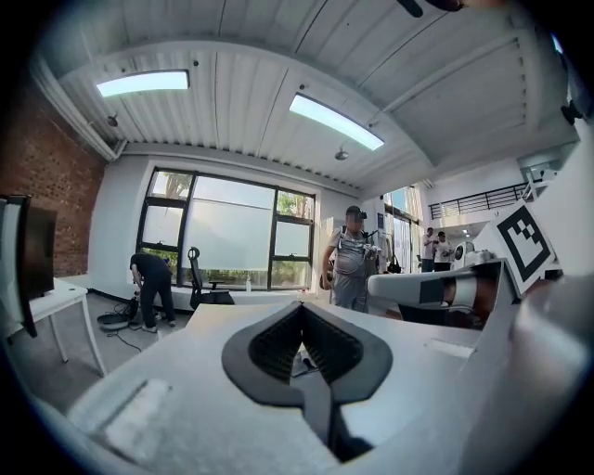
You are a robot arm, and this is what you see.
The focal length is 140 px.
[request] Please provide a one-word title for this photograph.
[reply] Workspace
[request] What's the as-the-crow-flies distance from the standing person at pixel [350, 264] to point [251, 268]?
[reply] 1.87 m or so.
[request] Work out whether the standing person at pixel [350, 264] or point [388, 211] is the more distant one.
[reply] Looks like point [388, 211].
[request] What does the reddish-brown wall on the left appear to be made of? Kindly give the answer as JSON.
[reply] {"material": "brick"}
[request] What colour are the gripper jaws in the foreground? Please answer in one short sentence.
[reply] The gripper jaws are black.
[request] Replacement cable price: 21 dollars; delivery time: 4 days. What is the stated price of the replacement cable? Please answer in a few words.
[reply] 21 dollars
